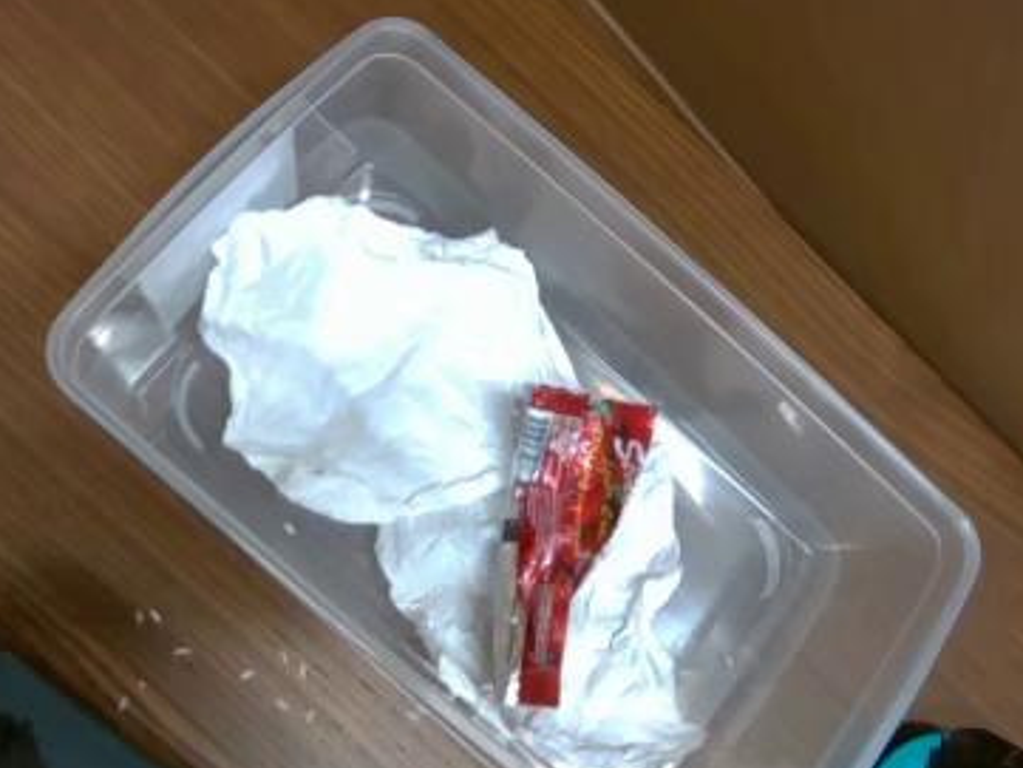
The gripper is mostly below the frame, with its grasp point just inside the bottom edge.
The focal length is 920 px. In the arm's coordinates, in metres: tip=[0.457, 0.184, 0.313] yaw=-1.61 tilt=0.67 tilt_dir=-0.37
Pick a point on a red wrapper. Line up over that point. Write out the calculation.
Red wrapper: at (585, 437)
Where the gripper would land: (304, 636)
Error right in the picture ≈ 0.114 m
Error up in the picture ≈ 0.087 m
Picture right, in the arm's axes = (cos(yaw), sin(yaw)) = (cos(-1.61), sin(-1.61)) = (-0.039, -0.999)
Picture up, in the arm's axes = (-sin(yaw), cos(yaw)) = (0.999, -0.039)
Move = error right × picture right + error up × picture up = 0.114 × (-0.039, -0.999) + 0.087 × (0.999, -0.039) = (0.082, -0.117) m
Goal = tip + move = (0.457, 0.184) + (0.082, -0.117) = (0.539, 0.067) m
Distance to move = √(0.082² + (-0.117)²) = 0.143 m
Lined up before the move (within 0.02 m)? 0.143 ≥ 0.02, so no
